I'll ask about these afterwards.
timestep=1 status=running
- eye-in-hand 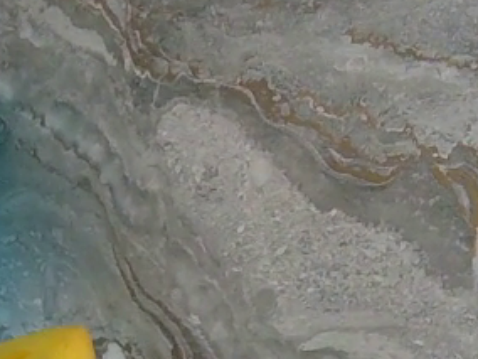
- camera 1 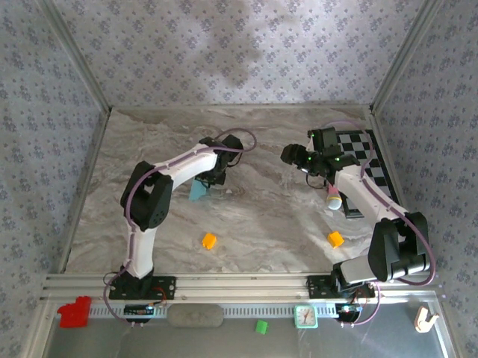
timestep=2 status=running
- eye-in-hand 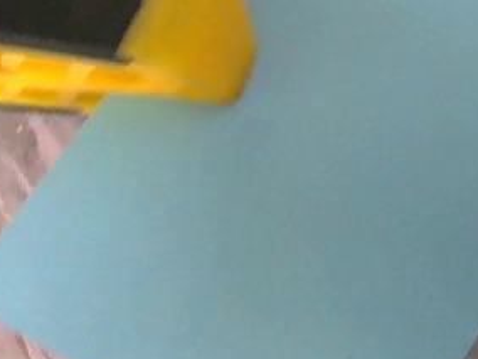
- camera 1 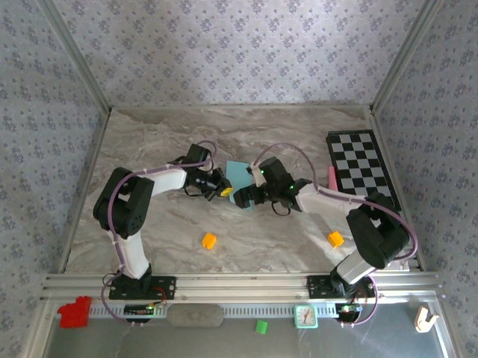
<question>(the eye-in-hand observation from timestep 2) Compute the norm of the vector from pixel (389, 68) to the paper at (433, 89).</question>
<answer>roughly 0.012m</answer>
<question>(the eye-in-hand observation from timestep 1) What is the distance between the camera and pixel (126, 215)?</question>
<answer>roughly 0.335m</answer>
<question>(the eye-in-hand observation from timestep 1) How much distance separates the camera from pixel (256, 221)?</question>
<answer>roughly 0.287m</answer>
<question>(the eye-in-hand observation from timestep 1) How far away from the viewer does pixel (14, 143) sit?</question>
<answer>roughly 0.394m</answer>
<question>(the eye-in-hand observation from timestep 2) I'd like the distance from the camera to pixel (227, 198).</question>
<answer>roughly 0.152m</answer>
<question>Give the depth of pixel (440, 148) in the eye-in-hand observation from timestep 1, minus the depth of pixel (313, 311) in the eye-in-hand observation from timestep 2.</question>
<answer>0.083m</answer>
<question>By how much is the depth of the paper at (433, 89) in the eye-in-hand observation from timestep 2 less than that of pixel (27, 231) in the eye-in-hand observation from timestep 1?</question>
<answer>0.234m</answer>
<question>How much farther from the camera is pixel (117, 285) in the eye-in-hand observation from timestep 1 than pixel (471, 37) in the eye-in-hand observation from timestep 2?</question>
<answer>0.191m</answer>
